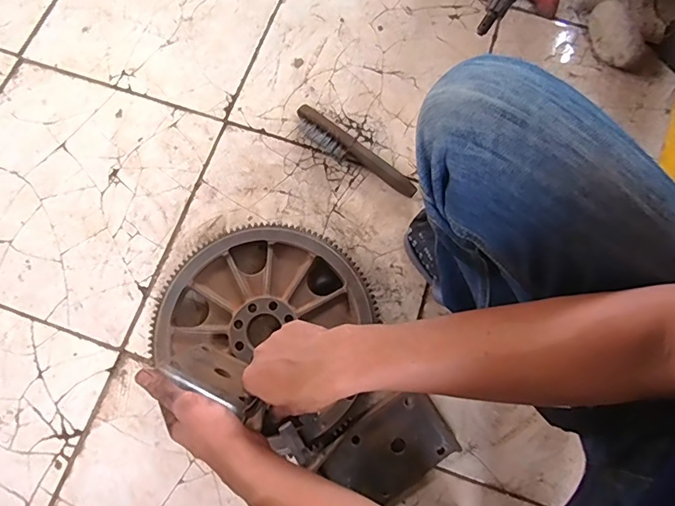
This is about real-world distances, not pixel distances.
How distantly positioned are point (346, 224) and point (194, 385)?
1.219ft

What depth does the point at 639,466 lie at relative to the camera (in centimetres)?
37.6

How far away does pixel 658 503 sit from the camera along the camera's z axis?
13.65 inches

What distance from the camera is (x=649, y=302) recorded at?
0.953 feet

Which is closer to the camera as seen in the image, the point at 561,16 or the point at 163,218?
the point at 163,218

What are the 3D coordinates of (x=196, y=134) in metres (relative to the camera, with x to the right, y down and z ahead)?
(-0.242, -0.204, 0.769)

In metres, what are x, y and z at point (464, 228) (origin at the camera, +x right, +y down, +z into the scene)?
(0.096, -0.019, 0.351)

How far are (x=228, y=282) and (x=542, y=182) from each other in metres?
0.488

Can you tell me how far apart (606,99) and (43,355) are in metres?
1.011

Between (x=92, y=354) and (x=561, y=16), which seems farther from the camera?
(x=561, y=16)

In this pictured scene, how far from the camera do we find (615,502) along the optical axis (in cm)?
37.5

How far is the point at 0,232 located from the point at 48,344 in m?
0.204

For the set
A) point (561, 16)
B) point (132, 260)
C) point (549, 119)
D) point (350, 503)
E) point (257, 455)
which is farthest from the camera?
point (561, 16)

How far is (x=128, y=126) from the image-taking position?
770mm

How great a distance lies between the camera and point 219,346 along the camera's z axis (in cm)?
65.1

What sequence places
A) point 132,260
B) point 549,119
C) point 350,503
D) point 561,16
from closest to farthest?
1. point 549,119
2. point 350,503
3. point 132,260
4. point 561,16

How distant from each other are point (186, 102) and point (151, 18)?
0.192m

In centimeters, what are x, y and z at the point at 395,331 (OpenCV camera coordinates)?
(4.4, 5.8, 35.5)

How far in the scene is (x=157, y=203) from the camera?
0.739 meters

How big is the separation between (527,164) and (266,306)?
1.466ft

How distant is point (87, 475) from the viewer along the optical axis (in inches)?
25.42

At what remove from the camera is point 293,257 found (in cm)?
68.7

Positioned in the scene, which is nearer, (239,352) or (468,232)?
(468,232)
